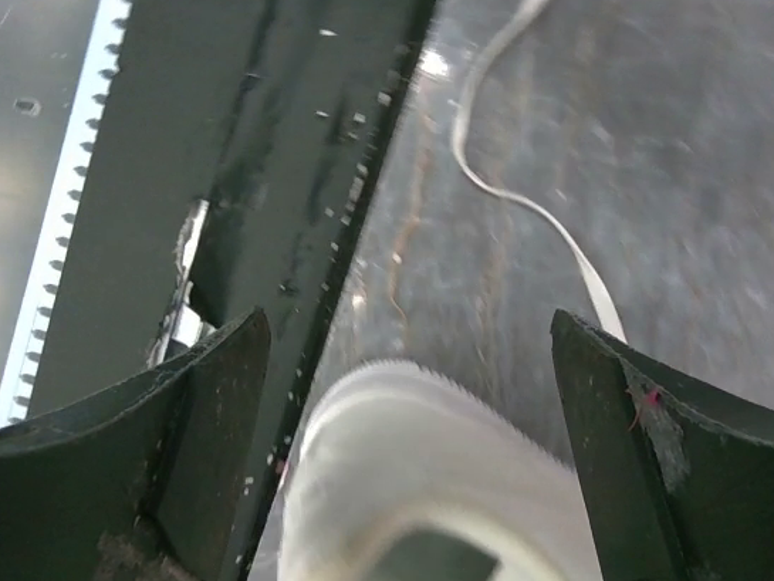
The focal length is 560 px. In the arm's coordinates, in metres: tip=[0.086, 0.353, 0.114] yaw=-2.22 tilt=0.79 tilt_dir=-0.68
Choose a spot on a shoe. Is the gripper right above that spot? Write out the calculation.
Shoe: at (405, 531)
Spot straight below the gripper: (403, 281)
Offset right in the picture: about -0.002 m
Offset up in the picture: about -0.062 m
Picture right, in the arm's axes = (cos(yaw), sin(yaw)) = (cos(-2.22), sin(-2.22)) = (-0.605, -0.797)
Picture up, in the arm's axes = (-sin(yaw), cos(yaw)) = (0.797, -0.605)
Move = offset right * picture right + offset up * picture up = -0.002 * (-0.605, -0.797) + (-0.062) * (0.797, -0.605) = (-0.048, 0.039) m
Goal = tip + move = (0.086, 0.353) + (-0.048, 0.039) = (0.038, 0.392) m
Distance to move = sqrt((-0.048)^2 + 0.039^2) = 0.062 m
Lined up (within 0.02 m)? 0.062 >= 0.02, so no
